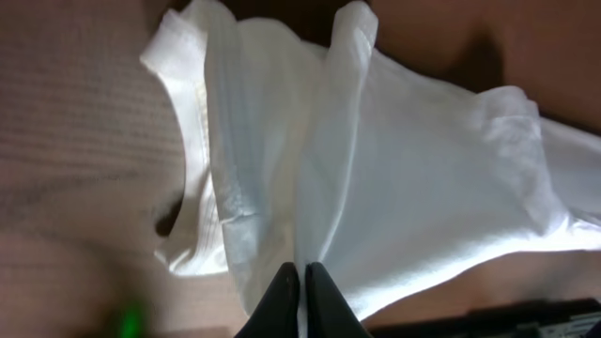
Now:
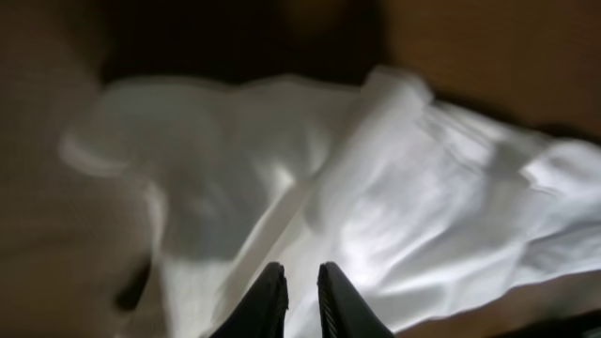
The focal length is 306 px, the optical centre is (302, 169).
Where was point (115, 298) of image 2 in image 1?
[155, 224]
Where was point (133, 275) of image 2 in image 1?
[169, 207]
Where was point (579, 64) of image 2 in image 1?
[539, 55]
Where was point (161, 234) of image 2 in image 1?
[191, 175]
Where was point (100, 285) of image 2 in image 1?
[146, 213]
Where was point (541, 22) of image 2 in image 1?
[497, 19]
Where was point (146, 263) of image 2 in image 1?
[179, 198]
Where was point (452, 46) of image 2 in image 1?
[418, 38]
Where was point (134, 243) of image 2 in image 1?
[171, 181]
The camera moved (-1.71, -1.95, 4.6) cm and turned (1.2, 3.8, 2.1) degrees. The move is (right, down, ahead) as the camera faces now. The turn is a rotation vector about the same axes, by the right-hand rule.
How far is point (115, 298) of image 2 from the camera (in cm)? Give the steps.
Same point in image 1: (155, 224)
Lens distortion: small
Corrected for the turn = (155, 224) rotated by (-1.2, -3.8, -2.1) degrees = (131, 239)
Disparity in y = 239 - 298 = -59 px
Pixels from centre = 239 - 169 = 70 px
Depth = (focal length * move down - pixels from centre * move ahead) / disparity = (306 * (-1.95) - 70 * 4.6) / (-59) = (-596.7 - 322) / (-59) = -918.7 / (-59) = 15.6 cm
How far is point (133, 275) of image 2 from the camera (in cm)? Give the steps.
Same point in image 1: (169, 207)
Lens distortion: small
Corrected for the turn = (169, 207) rotated by (-1.2, -3.8, -2.1) degrees = (145, 220)
Disparity in y = 220 - 275 = -55 px
Pixels from centre = 220 - 169 = 51 px
Depth = (focal length * move down - pixels from centre * move ahead) / disparity = (306 * (-1.95) - 51 * 4.6) / (-55) = (-596.7 - 234.6) / (-55) = -831.3 / (-55) = 15.1 cm
